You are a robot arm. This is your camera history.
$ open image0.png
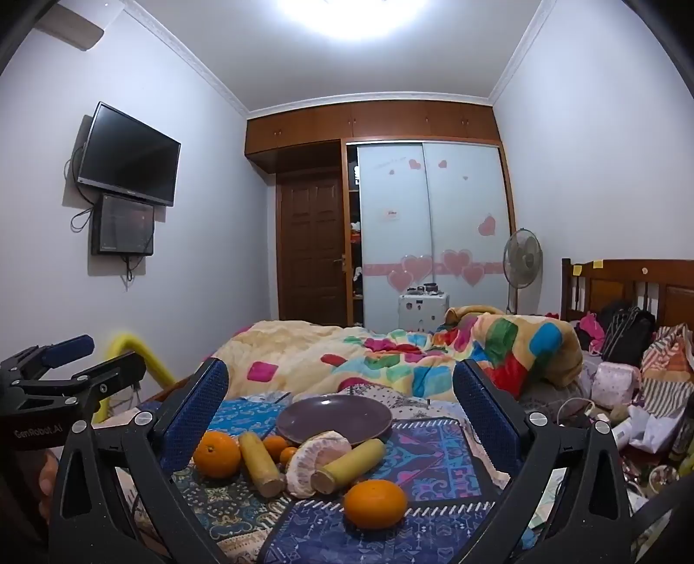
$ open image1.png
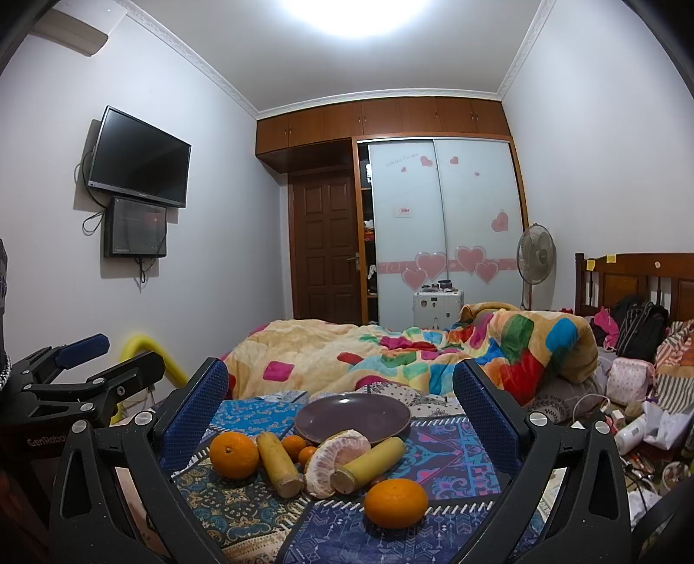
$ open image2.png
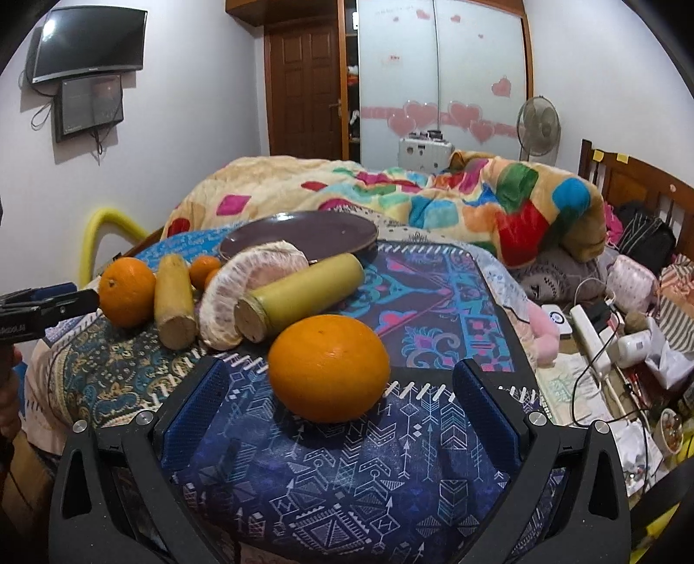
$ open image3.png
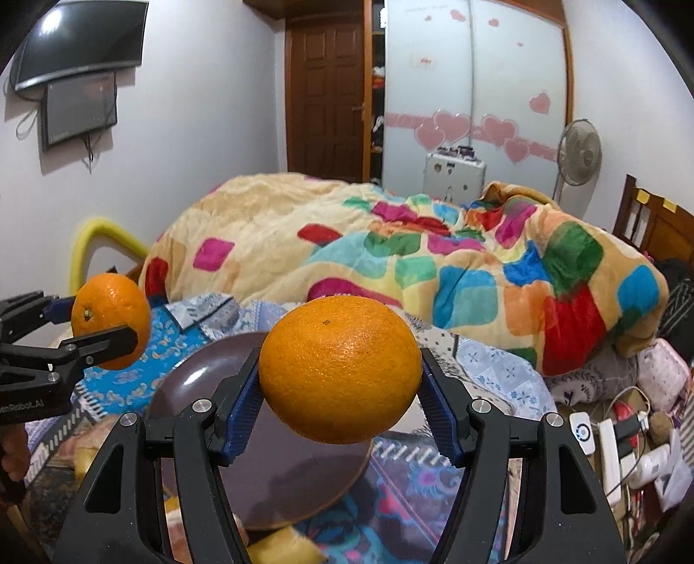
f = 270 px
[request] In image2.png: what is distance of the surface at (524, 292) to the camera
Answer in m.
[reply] 0.52
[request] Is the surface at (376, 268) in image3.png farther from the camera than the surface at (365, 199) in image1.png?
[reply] no
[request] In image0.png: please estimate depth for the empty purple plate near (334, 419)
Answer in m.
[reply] 0.45
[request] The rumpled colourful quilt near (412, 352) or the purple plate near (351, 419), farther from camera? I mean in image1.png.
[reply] rumpled colourful quilt
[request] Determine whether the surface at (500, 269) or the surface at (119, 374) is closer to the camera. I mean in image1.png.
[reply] surface at (119, 374)
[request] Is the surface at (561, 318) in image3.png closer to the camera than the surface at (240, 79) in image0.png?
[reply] yes
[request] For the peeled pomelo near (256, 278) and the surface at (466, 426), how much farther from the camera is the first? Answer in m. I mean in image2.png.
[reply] 0.09
